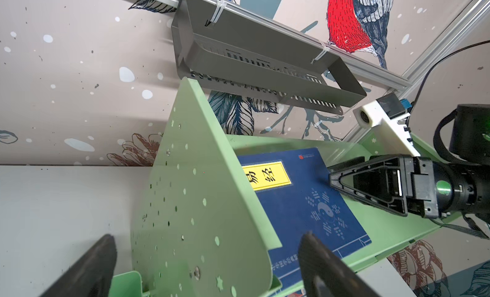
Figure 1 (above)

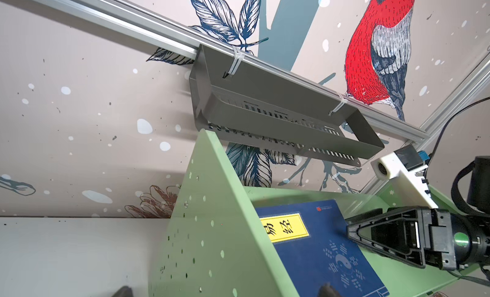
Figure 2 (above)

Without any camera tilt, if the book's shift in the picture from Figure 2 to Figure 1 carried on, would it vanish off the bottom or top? Top
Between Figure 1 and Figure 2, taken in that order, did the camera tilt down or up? Up
